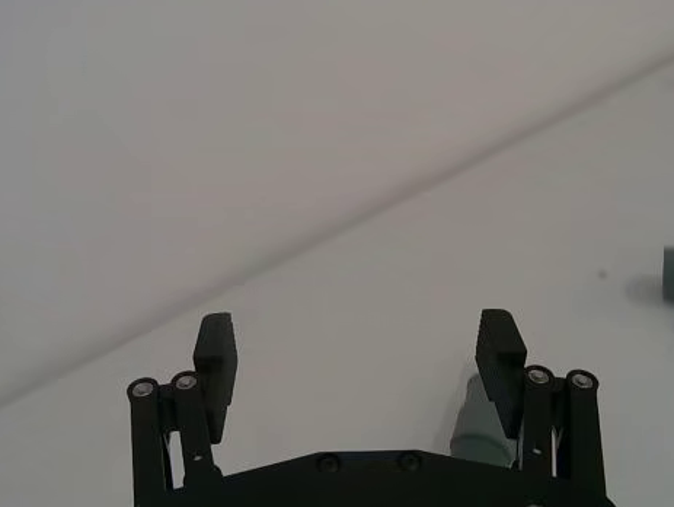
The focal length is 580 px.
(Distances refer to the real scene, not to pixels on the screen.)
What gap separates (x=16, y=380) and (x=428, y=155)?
1.125 ft

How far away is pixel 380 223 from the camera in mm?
445

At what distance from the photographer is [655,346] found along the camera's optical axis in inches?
11.37

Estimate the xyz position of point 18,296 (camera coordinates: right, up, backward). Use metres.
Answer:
(-0.194, -0.026, -0.345)

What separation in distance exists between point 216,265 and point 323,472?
1.035ft

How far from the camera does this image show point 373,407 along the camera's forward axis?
30.5 centimetres

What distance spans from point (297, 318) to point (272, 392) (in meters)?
0.063

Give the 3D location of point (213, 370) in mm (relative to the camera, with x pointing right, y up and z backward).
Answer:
(-32, -30, -146)

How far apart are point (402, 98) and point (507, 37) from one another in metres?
0.110

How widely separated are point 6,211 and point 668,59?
1.944 feet

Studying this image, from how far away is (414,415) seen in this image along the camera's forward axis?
29.4 cm

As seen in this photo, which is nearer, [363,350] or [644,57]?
[363,350]

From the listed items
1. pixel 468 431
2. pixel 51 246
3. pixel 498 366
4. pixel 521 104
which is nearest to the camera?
pixel 498 366

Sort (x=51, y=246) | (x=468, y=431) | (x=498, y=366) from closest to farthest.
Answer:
(x=498, y=366), (x=468, y=431), (x=51, y=246)

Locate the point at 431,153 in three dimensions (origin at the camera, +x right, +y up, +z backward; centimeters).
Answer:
(7.7, 8.1, -47.1)

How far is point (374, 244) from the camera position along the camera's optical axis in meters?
0.426

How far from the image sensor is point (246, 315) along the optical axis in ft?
1.264

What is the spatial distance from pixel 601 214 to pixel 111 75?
1.058ft

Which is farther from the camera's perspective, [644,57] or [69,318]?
[644,57]

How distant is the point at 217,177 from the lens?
0.376 meters

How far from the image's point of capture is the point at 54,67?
0.298 meters

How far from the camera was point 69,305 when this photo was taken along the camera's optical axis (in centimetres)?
36.4

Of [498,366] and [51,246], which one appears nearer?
[498,366]
